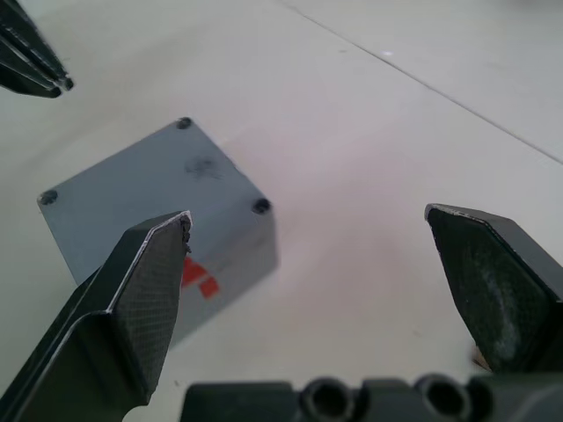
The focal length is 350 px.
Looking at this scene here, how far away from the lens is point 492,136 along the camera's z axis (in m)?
0.230

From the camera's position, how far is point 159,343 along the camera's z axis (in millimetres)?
74

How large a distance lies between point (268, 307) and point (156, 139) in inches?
3.94

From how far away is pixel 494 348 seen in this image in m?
0.071

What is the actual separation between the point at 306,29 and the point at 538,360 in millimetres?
329

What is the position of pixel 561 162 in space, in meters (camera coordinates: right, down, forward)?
(0.177, -0.031, 0.214)

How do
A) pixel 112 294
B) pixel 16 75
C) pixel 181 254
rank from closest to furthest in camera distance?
pixel 112 294
pixel 181 254
pixel 16 75

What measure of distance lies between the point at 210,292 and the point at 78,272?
2.13 inches

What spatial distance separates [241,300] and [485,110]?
0.215 meters

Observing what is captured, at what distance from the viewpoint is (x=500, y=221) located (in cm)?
7.5

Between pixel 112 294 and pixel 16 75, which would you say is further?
pixel 16 75

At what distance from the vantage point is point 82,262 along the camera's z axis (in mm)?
131

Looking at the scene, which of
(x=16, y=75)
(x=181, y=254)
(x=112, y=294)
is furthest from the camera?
(x=16, y=75)

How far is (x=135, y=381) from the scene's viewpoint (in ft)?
0.216

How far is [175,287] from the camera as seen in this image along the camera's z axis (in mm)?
86

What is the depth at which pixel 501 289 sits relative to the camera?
6.8cm

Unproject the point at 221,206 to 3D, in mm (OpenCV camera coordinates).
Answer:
(-25, -2, 141)

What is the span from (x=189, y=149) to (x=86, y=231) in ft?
0.184

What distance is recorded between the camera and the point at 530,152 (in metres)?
0.220

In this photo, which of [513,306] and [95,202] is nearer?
[513,306]

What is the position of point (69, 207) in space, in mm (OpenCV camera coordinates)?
(-91, -2, 146)

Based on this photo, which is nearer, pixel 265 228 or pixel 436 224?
pixel 436 224

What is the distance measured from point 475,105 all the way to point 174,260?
0.250m
